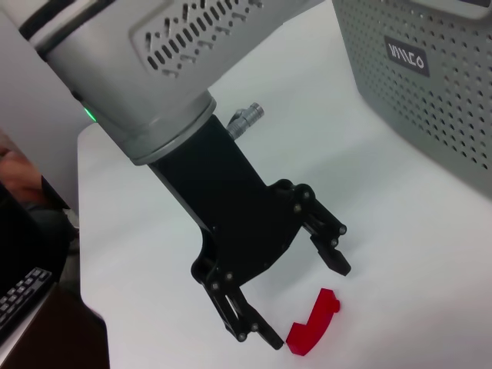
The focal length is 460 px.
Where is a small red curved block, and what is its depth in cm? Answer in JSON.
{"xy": [304, 336], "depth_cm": 32.2}
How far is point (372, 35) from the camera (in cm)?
37.9
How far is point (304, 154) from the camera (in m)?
0.481
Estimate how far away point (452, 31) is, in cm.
27.7
